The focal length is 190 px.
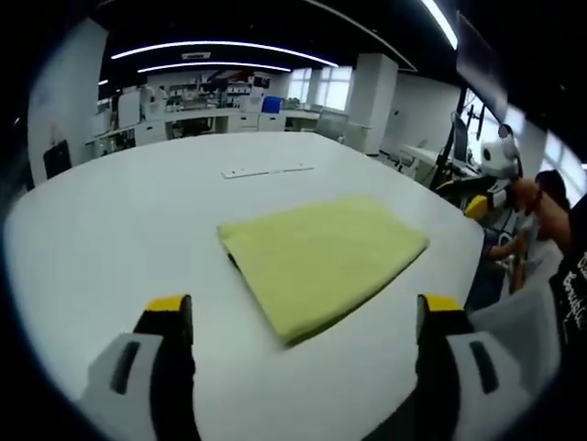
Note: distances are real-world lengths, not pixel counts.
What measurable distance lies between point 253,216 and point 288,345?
9.76 inches

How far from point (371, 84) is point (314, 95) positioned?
2.579m

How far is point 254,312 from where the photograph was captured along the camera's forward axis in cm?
20.7

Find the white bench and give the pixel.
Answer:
(110, 239)

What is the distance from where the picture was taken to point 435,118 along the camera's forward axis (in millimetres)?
3247

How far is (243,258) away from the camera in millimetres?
268

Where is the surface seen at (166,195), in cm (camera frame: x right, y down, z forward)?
(-32.6, -5.6, 38.2)

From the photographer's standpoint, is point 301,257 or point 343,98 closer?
point 301,257

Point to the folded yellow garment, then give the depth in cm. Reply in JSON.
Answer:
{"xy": [321, 257], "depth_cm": 29.8}

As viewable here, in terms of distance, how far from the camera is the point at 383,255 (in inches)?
12.66

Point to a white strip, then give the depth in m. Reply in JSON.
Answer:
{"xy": [268, 170], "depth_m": 0.566}

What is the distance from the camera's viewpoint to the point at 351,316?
0.718 ft

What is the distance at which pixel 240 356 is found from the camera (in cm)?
15.9

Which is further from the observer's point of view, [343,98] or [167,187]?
[343,98]

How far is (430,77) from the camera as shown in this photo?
2.906m

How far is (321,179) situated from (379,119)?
4148 mm

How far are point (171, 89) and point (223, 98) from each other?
1742 millimetres

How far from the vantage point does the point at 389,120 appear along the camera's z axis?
4195 millimetres

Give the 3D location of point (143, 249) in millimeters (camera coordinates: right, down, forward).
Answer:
(-265, 51, 240)

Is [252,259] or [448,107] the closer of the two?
[252,259]
